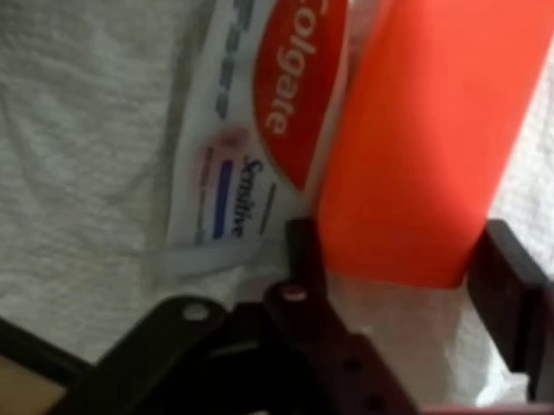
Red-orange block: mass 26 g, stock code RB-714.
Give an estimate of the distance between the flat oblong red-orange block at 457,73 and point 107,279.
102 mm.
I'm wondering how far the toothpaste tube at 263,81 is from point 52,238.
69 mm.
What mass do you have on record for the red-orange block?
26 g
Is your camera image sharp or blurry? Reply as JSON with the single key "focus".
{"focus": "blurry"}
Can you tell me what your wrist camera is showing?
A white and red Colgate Sensitive tube lies beside a red-orange block on a pale, wrinkled surface, with dark gripper fingers in the foreground.
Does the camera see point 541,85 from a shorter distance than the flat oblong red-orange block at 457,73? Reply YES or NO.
NO.
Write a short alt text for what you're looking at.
Dark gripper fingers near a red-orange block and a Colgate tube on a whitish surface.
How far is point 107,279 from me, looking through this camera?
174 mm.
